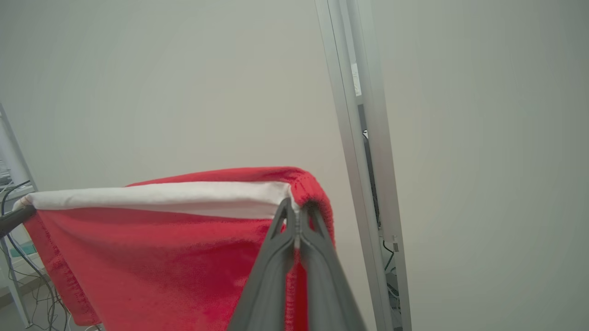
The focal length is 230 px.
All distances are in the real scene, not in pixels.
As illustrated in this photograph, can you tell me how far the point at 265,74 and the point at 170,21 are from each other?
181 millimetres

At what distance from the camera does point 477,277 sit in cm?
37.5

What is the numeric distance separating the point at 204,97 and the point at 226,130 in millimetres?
64

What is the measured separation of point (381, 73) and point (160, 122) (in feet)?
1.248

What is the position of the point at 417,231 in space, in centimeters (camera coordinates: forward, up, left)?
(36.6, -7.8, -20.0)

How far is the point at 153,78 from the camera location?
15.21 inches

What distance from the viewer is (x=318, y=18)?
1.022 feet

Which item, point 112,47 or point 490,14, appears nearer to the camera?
point 490,14

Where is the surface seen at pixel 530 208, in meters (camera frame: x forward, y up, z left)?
(0.332, -0.039, -0.361)

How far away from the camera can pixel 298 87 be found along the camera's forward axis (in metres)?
0.344

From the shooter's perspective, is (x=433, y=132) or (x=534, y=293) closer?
(x=433, y=132)

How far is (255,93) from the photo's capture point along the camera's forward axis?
14.17 inches

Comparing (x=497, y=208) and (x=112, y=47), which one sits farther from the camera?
(x=112, y=47)

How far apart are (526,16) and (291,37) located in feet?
1.032

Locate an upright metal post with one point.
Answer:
(359,138)

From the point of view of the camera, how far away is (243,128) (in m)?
0.381

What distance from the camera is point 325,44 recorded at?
320mm

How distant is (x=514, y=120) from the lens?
31.3 centimetres
